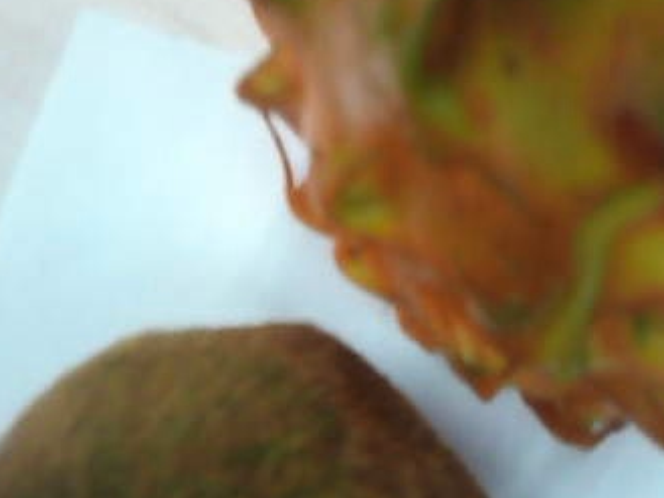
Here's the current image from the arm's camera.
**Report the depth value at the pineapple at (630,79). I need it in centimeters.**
Approximately 4.9 centimeters.

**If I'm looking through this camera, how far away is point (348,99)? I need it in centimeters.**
Roughly 7.6 centimeters from the viewpoint.

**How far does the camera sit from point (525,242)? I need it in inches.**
Its depth is about 2.6 inches.

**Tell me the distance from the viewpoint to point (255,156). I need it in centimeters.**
Close to 13.9 centimeters.

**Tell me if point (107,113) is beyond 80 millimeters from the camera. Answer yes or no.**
yes

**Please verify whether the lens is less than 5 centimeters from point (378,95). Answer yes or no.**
no

